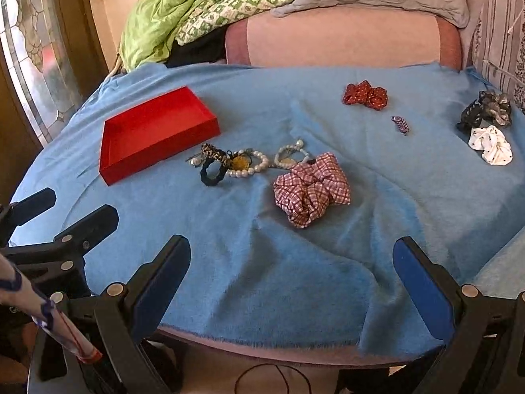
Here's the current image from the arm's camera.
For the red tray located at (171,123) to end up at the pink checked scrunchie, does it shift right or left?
Right

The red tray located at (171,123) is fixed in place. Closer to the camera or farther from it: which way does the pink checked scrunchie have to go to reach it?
Farther

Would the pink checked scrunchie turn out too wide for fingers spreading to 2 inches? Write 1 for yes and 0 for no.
1

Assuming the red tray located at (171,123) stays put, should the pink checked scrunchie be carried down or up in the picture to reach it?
Up

